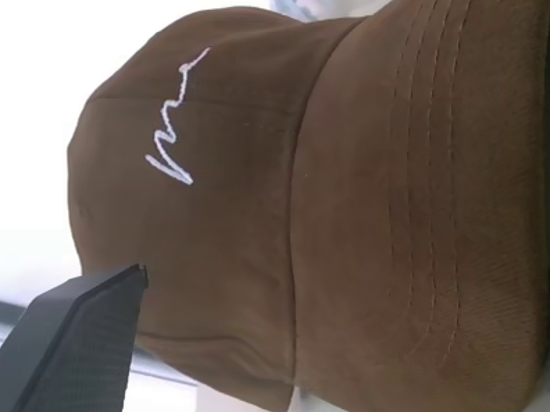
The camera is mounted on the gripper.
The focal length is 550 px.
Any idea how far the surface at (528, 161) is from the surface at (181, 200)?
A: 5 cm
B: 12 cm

B

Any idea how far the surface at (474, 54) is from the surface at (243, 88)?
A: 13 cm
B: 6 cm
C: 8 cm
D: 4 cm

C

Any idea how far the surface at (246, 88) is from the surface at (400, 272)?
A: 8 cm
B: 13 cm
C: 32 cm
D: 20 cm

A

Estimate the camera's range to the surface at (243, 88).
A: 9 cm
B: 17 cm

B

